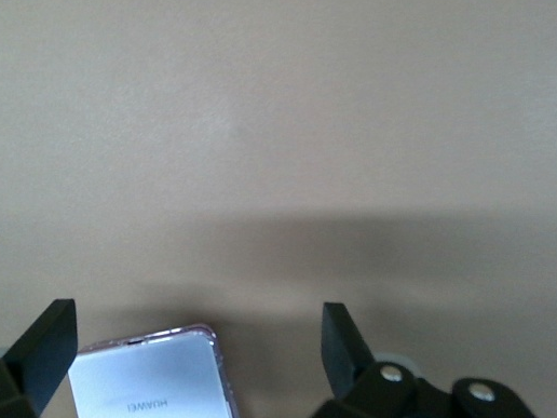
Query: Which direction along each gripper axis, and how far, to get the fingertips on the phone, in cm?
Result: left: 1.9 centimetres, then down: 4.7 centimetres, then forward: 3.0 centimetres
